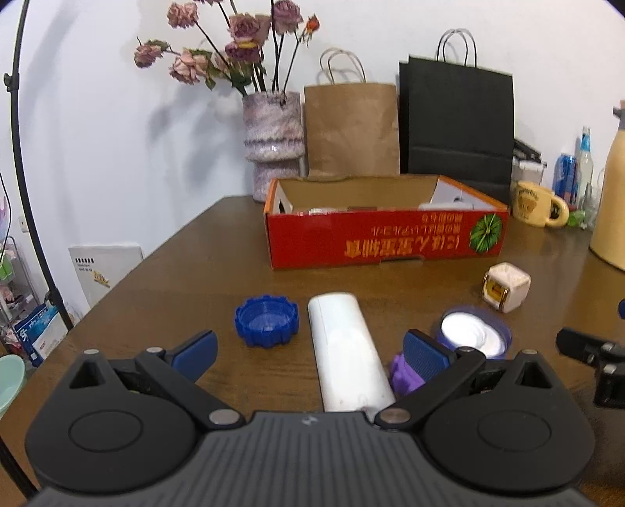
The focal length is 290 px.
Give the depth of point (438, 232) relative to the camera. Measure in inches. 13.2 in
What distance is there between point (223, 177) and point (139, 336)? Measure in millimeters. 569 mm
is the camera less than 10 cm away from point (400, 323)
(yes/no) No
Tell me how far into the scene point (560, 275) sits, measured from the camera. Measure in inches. 11.9 in
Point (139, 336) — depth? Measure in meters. 0.236 m
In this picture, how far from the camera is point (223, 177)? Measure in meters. 0.720 m
